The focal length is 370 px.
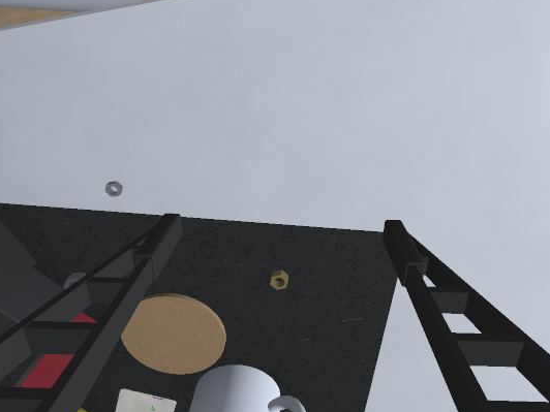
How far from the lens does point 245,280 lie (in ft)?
0.968

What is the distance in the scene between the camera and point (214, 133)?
9.58 inches

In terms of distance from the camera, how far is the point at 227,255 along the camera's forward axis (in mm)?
285

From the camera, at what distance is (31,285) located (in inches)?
11.39

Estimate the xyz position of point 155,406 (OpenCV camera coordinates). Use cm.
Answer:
(-11.5, 19.4, 36.8)

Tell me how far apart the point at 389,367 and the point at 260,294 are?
0.141 m

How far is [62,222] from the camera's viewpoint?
0.280 meters

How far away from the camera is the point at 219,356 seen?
32.9 cm

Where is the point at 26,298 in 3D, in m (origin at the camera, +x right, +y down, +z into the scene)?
(-0.182, 0.068, 0.280)

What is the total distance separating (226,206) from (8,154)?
0.497 ft

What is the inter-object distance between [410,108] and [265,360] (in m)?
0.246

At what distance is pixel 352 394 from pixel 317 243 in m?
0.172

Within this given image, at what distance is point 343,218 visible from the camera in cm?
26.7

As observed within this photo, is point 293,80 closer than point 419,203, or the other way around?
point 293,80

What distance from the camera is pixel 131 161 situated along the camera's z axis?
0.256m
